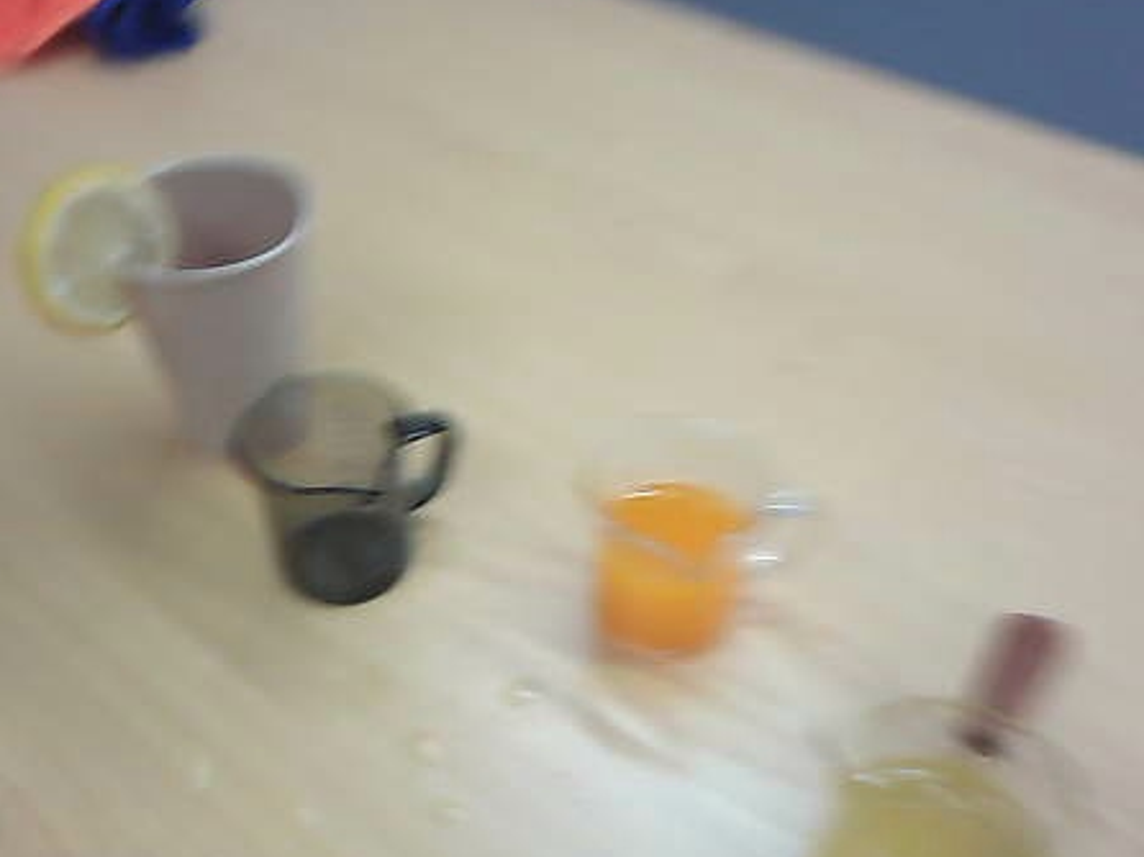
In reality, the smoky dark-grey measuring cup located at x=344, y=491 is 6.6 cm wide.
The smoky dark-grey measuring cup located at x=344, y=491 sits 36.9 cm from the camera.
